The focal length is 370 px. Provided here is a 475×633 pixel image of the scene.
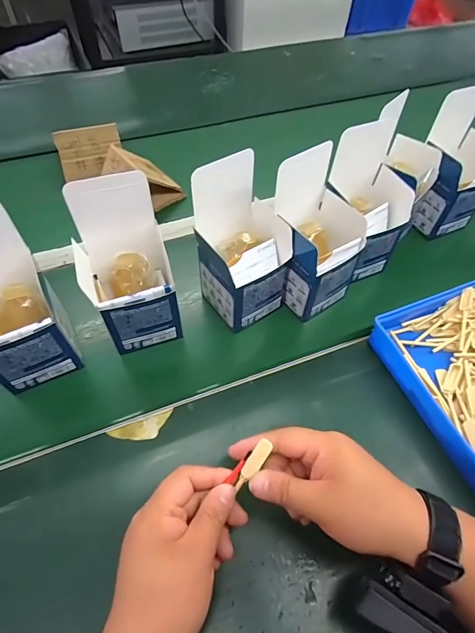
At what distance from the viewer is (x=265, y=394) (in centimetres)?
41.0

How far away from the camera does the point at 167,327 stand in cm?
43.4

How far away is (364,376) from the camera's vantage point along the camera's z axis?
0.43 meters

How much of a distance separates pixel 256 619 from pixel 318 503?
4.87 inches

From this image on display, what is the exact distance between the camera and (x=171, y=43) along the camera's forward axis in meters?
1.82

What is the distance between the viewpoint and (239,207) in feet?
1.41

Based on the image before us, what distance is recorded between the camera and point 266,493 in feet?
0.94

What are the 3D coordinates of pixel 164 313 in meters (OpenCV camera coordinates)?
(-0.082, -0.003, 0.409)

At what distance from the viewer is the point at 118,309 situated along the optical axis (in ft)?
1.25

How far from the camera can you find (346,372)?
1.399 feet

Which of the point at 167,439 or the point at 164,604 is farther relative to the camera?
the point at 167,439

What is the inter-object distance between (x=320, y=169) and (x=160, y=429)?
13.43 inches

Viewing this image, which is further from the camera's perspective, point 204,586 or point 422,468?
point 422,468

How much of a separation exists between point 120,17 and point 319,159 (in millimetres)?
1891

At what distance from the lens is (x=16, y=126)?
86.8 cm

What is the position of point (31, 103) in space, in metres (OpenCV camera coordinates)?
(-0.489, -0.505, 0.866)

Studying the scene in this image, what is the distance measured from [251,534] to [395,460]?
0.17 meters

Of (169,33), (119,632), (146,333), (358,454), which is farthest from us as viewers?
(169,33)

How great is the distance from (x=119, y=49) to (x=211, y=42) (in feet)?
1.55

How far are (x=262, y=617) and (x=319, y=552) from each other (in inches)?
2.75

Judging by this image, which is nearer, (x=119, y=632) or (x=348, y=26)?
(x=119, y=632)

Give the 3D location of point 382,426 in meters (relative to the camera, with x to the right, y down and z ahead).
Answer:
(0.158, 0.120, 0.397)

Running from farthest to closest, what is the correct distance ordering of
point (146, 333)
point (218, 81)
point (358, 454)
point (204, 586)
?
point (218, 81)
point (146, 333)
point (358, 454)
point (204, 586)
